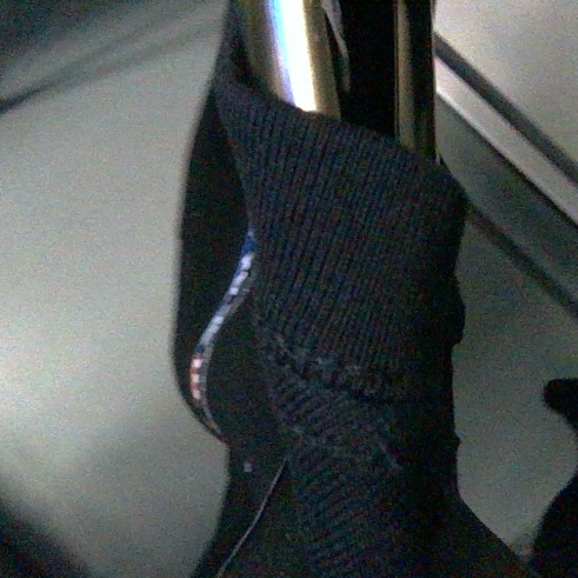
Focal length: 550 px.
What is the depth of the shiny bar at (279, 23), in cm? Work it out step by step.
Physical span ~ 1.1 cm
Edge pixels: (243, 30), (323, 16)
Apparent span = sqrt((323 - 243)**2 + (30 - 16)**2) = 81 px
Depth = focal length * physical span / apparent span = 550 * 1.1 / 81 = 7.5 cm
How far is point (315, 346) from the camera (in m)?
0.06
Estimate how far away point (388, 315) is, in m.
0.06
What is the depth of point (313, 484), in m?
0.06
